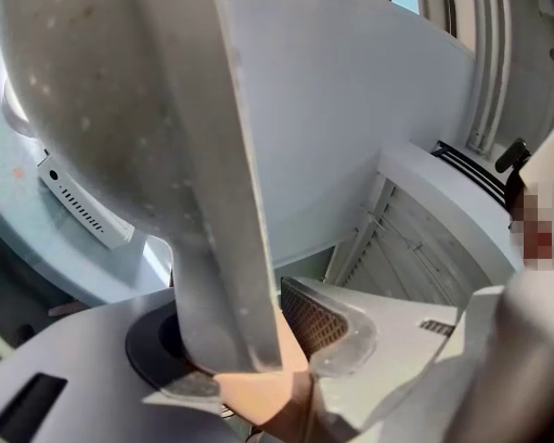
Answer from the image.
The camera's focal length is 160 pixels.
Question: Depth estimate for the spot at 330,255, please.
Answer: It's roughly 105.1 inches from the lens.

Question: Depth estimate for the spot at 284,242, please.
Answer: It's roughly 63.5 inches from the lens.

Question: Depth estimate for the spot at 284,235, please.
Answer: It's roughly 60.6 inches from the lens.

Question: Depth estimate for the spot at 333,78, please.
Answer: It's roughly 28.4 inches from the lens.

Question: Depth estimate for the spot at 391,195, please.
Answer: It's roughly 59.7 inches from the lens.

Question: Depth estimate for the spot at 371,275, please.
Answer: It's roughly 88.3 inches from the lens.

